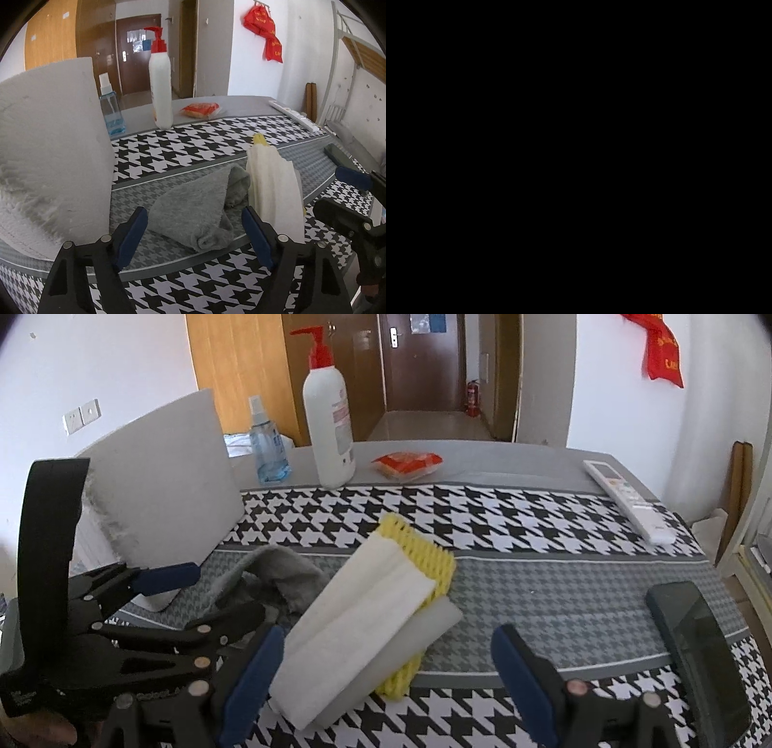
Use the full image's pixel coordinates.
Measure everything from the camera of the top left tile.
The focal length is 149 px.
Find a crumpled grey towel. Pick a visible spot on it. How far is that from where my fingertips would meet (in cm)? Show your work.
Where the fingertips would meet: at (193, 206), depth ≈ 13.1 cm
Crumpled grey towel: at (198, 205), depth ≈ 11.1 cm
Ahead = object depth − fingertip depth = 11.1 − 13.1 = -2.0 cm
Right of the fingertips ≈ 0.3 cm
Down from the fingertips ≈ -0.6 cm
Straight-line distance = √(ahead² + right² + down²) = √((-2.0)² + 0.3² + (-0.6)²) = 2.1 cm
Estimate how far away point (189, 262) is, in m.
0.114
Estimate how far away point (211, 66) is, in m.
1.319
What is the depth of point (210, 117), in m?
0.308
